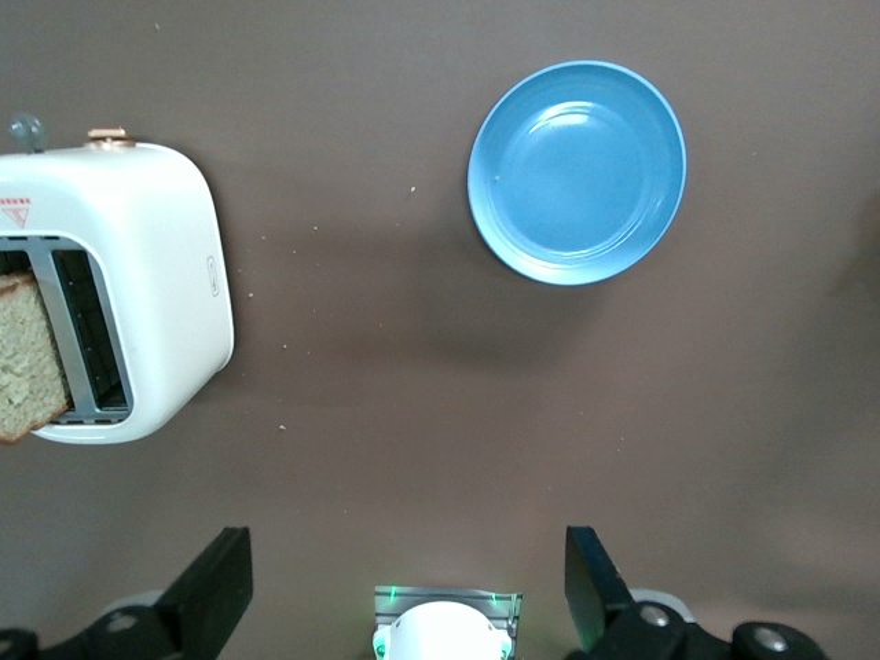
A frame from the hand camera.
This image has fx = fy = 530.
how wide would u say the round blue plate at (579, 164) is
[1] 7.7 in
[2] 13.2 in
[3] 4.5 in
[1]
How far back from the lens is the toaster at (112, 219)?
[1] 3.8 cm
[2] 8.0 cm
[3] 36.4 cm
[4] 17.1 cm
[3]
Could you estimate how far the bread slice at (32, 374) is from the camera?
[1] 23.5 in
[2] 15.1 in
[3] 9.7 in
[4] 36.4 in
[2]
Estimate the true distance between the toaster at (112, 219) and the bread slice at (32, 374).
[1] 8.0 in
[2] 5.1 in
[2]
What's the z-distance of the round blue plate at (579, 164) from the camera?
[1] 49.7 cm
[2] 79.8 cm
[1]
